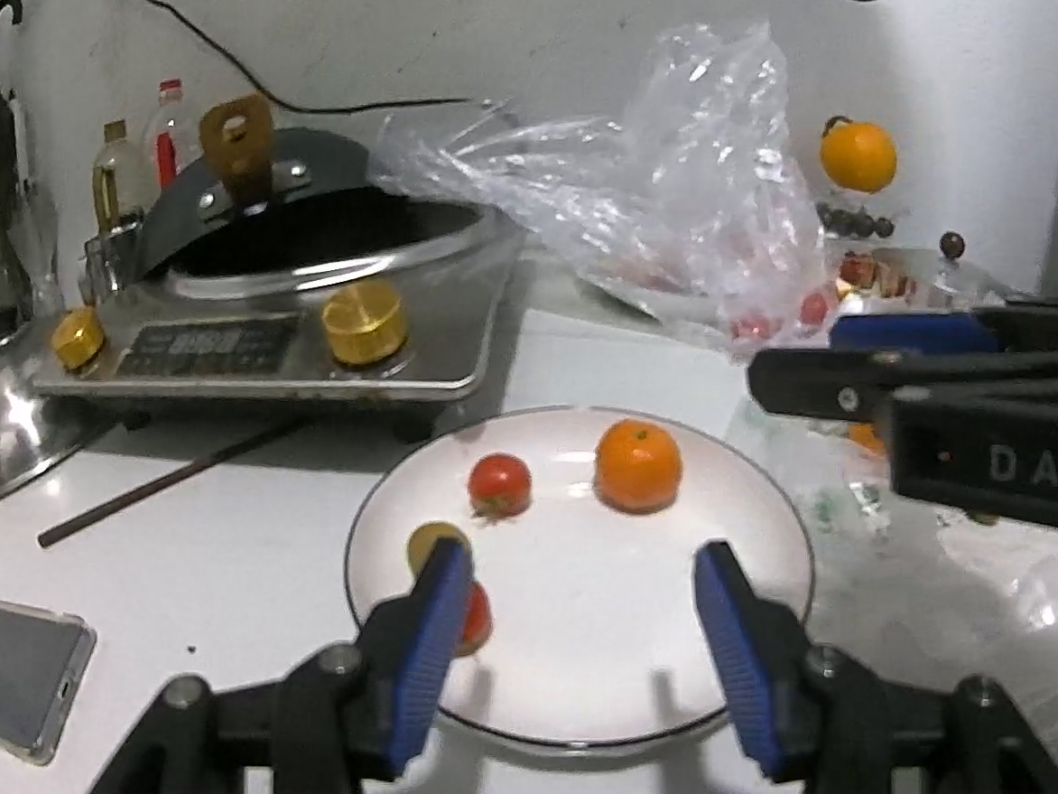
Estimate how far from the lens the induction cooker is.

25.8 cm.

What's the distance to the chopstick from the camera position?

25.6 cm.

will need to grip the red tomato, how wide is it

2.9 cm.

What depth does the camera see the white plate at?

17.1 cm.

